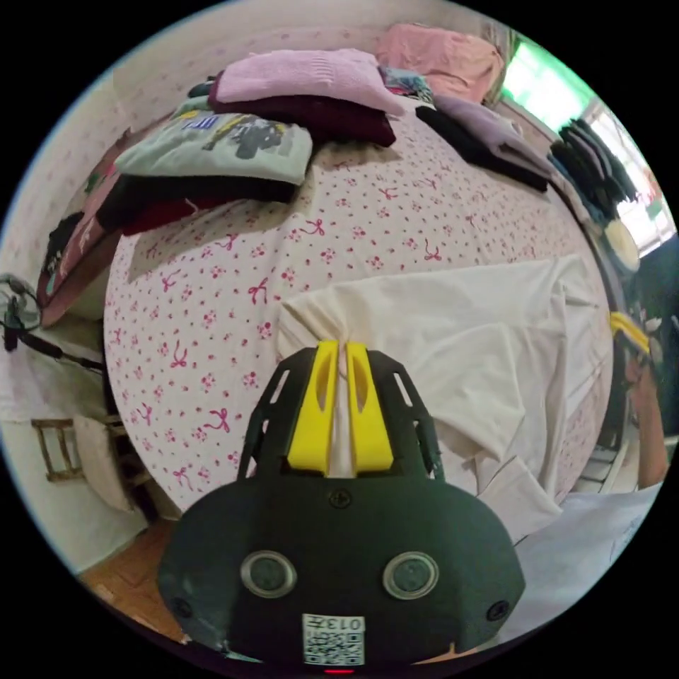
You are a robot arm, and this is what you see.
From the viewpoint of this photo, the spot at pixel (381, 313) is 178 millimetres away.
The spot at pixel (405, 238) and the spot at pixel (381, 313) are 100 millimetres apart.
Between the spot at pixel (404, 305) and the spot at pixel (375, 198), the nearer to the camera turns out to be the spot at pixel (404, 305).
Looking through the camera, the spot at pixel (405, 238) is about 200 millimetres away.
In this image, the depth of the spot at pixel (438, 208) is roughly 214 millimetres.
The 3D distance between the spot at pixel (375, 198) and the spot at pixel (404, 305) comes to 150 millimetres.
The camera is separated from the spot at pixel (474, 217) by 217 millimetres.
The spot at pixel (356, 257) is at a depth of 192 millimetres.
